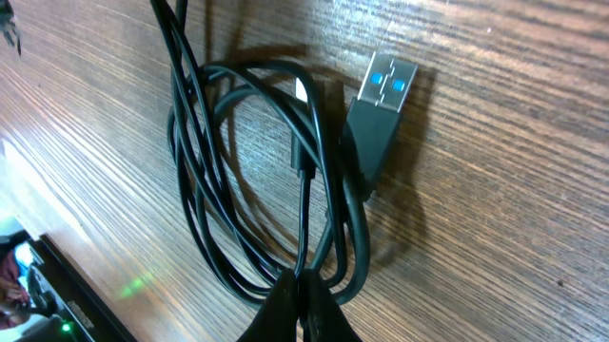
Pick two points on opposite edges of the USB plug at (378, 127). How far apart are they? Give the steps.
Real size: about 1.4 cm
Endpoints: (347, 117), (396, 134)
Apparent size = sqrt((396 - 347)^2 + (134 - 117)^2) = 52 px
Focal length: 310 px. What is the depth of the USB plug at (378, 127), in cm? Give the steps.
Distance = focal length * real size / apparent size = 310 * 1.4 / 52 = 8.3 cm
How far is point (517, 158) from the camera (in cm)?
7.8
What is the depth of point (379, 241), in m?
0.109
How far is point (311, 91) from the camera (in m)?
0.096
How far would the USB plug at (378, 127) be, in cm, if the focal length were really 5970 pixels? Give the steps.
Distance = focal length * real size / apparent size = 5970 * 1.4 / 52 = 160.7 cm
